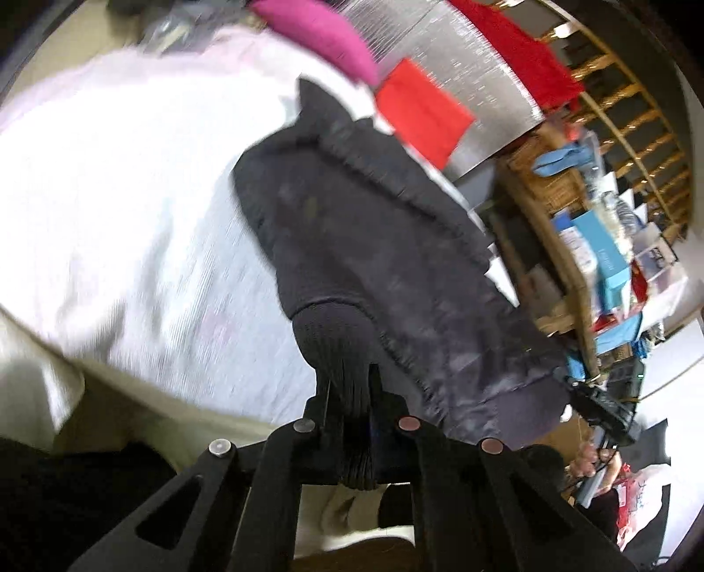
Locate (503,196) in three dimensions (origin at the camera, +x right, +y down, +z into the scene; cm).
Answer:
(80.4, -55.7, 117.9)

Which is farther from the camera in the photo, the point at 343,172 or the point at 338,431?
the point at 343,172

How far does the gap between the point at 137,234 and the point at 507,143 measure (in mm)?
1379

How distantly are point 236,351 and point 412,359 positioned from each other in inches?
6.63

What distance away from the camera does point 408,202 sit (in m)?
0.396

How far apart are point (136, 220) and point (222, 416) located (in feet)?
0.554

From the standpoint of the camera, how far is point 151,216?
166mm

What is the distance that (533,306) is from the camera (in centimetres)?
91.4

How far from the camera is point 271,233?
20.8 centimetres

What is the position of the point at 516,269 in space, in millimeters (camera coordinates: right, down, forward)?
(742, -147, 1035)

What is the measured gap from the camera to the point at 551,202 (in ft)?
2.500

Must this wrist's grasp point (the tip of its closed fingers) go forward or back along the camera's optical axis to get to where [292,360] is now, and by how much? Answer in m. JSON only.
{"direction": "forward", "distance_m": 0.080}

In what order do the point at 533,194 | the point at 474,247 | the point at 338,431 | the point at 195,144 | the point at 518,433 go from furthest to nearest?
the point at 533,194, the point at 474,247, the point at 518,433, the point at 195,144, the point at 338,431

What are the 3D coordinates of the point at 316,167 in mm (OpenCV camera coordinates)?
(-41, -162, 294)

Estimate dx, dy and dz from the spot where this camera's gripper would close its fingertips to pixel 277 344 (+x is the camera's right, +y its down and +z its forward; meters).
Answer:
(-0.058, -0.001, 0.078)

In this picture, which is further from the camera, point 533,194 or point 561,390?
point 533,194

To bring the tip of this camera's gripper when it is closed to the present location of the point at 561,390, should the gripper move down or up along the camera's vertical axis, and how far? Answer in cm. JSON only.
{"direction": "down", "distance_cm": 9.6}

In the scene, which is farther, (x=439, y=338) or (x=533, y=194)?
(x=533, y=194)

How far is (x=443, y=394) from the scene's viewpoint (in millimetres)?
284

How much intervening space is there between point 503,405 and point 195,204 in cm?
40.1

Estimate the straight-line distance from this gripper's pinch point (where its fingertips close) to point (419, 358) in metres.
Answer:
0.160

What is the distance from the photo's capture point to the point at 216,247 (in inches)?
7.77

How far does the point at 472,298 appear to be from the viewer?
41.1 centimetres

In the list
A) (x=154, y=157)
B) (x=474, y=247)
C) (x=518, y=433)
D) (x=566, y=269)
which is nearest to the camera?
(x=154, y=157)

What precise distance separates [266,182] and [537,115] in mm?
1299

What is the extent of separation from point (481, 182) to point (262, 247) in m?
1.382

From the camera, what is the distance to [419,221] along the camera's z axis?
0.418 metres
